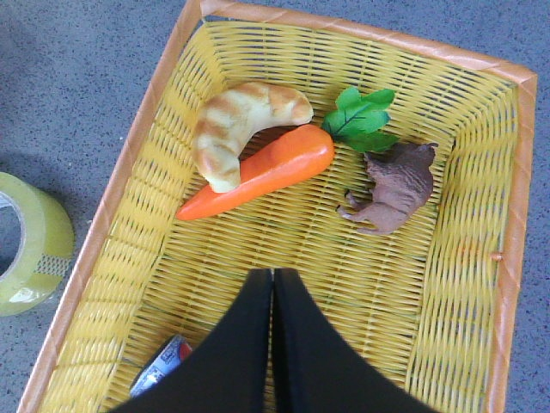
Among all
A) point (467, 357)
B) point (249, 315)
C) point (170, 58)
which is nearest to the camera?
point (249, 315)

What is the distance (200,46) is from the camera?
35.2 cm

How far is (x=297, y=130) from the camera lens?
34.6cm

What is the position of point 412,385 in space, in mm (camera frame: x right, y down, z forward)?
(106, 143, 323)

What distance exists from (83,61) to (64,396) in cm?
29.2

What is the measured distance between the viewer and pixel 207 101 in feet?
1.127

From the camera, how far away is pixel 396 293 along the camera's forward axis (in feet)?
1.132

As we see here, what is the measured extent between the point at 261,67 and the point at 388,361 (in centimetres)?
26.3

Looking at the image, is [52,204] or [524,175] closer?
[524,175]

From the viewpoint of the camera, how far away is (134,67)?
0.405 m

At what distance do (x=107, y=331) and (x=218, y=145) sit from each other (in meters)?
0.159

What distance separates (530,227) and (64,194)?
40.7 centimetres

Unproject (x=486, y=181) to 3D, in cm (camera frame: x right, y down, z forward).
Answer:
(16.7, -1.2, 33.3)

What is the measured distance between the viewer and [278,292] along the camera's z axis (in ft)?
0.315

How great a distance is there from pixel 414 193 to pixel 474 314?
3.86 inches

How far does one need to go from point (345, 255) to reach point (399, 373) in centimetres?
9.9

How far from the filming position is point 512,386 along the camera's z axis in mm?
337

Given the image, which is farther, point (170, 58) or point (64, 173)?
point (64, 173)

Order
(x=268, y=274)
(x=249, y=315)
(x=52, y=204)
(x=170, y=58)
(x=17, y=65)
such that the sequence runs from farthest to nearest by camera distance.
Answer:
(x=17, y=65)
(x=52, y=204)
(x=170, y=58)
(x=268, y=274)
(x=249, y=315)

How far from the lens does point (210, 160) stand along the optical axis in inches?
12.51

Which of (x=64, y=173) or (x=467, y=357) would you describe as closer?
(x=467, y=357)

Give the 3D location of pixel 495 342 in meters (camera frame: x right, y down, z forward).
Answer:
(0.148, 0.097, 0.283)

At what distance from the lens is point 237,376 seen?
0.066 m
